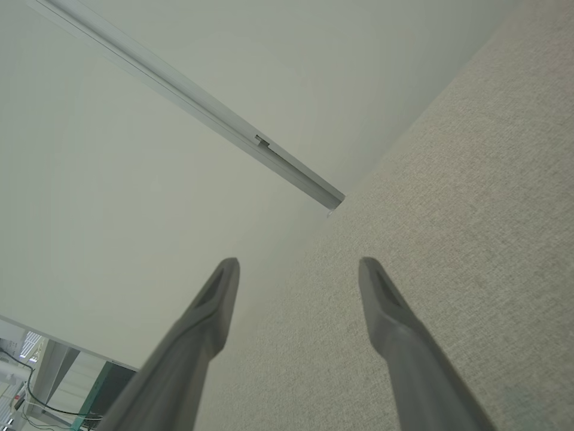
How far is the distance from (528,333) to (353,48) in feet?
1.927

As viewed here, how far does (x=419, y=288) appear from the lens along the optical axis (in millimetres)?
206

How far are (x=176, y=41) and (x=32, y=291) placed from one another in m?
0.878

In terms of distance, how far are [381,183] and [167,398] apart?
0.335m

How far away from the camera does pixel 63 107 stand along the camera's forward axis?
663 millimetres

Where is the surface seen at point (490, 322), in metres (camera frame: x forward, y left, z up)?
(0.152, -0.111, -0.058)

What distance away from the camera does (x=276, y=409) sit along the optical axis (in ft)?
0.872

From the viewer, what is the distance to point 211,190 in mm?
755

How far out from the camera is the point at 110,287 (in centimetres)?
90.2

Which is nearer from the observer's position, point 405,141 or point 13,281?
point 405,141

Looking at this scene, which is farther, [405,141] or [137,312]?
[137,312]

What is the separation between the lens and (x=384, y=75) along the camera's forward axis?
605mm

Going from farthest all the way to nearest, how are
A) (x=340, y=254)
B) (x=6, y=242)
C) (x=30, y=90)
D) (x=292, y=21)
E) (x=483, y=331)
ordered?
(x=6, y=242)
(x=30, y=90)
(x=292, y=21)
(x=340, y=254)
(x=483, y=331)

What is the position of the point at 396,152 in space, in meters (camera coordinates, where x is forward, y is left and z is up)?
(0.377, -0.139, 0.079)

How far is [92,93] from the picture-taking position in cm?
65.2

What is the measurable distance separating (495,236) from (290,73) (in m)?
0.540

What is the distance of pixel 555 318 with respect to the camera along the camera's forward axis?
5.09 inches

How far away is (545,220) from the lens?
159 millimetres

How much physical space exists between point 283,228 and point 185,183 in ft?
0.908

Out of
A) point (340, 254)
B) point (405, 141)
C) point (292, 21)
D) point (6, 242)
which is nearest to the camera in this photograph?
point (340, 254)

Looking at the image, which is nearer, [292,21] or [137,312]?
[292,21]

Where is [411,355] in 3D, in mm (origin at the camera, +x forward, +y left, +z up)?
(66, -29, -33)

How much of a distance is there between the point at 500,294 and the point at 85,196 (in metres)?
0.880
